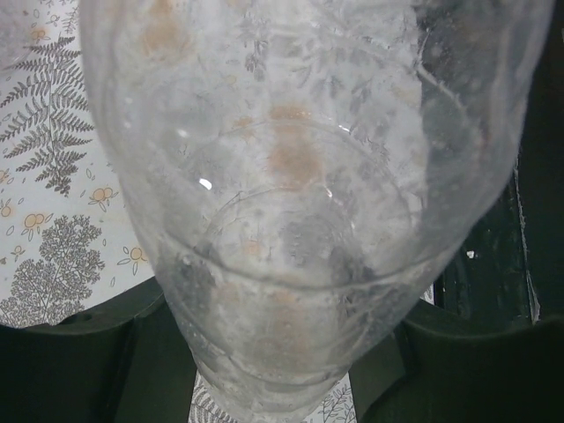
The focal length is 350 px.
### Would you say the point at (x=183, y=385) is behind the point at (x=39, y=194), depth-wise, from the camera's view? True or false?
false

### The point at (x=121, y=248) — depth (inches)? Answer in a sentence.
It's about 10.8 in away.

### Is the point at (x=457, y=270) more distant from the camera than 8 in? True or false?
true

### Judging from the image, how far is the point at (x=121, y=248) from the point at (x=48, y=36) (inches)? Tell me briefly.
~8.7 in

